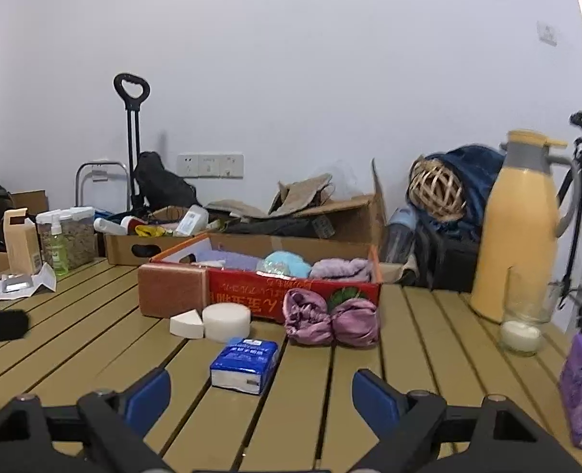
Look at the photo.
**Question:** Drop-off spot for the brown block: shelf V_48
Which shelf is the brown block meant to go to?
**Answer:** The brown block should go to shelf V_48.

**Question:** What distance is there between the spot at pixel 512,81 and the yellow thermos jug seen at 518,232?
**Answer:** The real-world distance between the spot at pixel 512,81 and the yellow thermos jug seen at 518,232 is approximately 91.9 cm.

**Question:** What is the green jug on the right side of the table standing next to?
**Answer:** The jug is yellow; a clear glass.

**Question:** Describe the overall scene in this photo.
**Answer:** A slatted wooden table holds a mix of items, including a red open box of soft things, a small blue and white box, a brown block and a tall yellow jug. Cardboard boxes, bags and other clutter sit behind it against a plain pale wall. Dark gripper parts show along the bottom edge.

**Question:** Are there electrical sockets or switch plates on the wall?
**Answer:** Yes, there is a row of white plates on the wall.

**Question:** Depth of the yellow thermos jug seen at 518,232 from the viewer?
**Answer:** In this image, the depth of the yellow thermos jug seen at 518,232 is roughly 45.8 cm.

